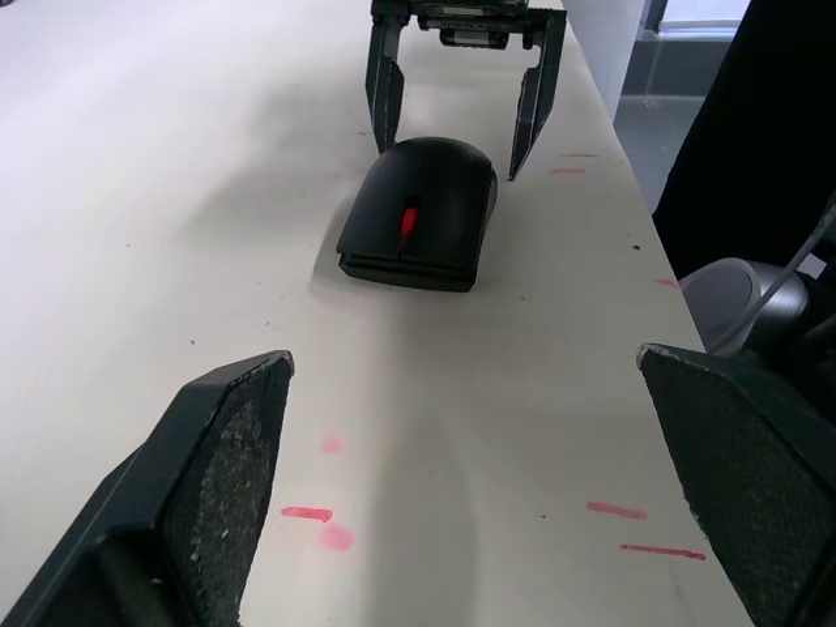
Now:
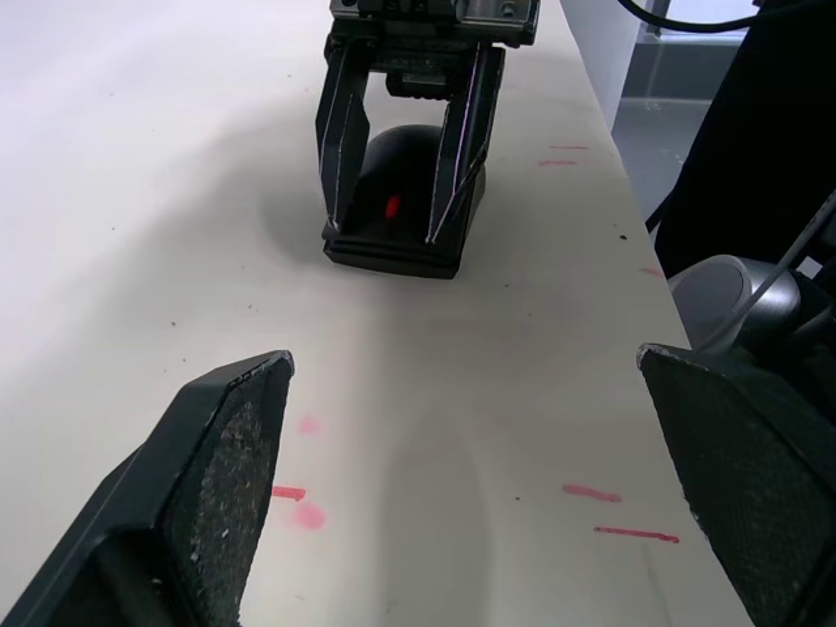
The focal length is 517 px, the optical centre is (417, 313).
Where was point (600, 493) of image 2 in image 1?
[624, 509]
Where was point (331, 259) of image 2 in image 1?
[347, 273]
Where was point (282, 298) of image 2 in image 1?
[299, 314]
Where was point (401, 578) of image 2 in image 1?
[431, 598]
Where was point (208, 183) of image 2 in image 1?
[219, 196]
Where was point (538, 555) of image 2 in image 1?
[566, 574]
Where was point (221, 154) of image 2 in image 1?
[231, 166]
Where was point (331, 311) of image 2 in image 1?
[348, 326]
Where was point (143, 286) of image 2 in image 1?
[159, 303]
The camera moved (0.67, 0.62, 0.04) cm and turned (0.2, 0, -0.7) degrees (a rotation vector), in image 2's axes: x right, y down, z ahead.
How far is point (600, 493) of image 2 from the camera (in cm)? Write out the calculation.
Match in image 1: (624, 509)
Lens distortion: small
With the camera's turn undone = (624, 509) rotated by (-0.2, 0, 0.7) degrees = (622, 514)
Disparity in x = 622 - 600 = 22 px
Pixels from centre = 622 - 417 = 205 px
Depth = (focal length × move right - pixels from centre × move ahead) / disparity = (517 × 0.67 - 205 × 0.04) / 22 = (346.39 - 8.2) / 22 = 338.19 / 22 = 15.4 cm
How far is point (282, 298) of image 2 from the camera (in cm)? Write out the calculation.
Match in image 1: (299, 314)
Lens distortion: small
With the camera's turn undone = (299, 314) rotated by (-0.2, 0, 0.7) degrees = (299, 314)
Disparity in x = 299 - 282 = 17 px
Pixels from centre = 299 - 417 = -118 px
Depth = (focal length × move right - pixels from centre × move ahead) / disparity = (517 × 0.67 - (-118) × 0.04) / 17 = (346.39 - (-4.72)) / 17 = 351.11 / 17 = 20.7 cm
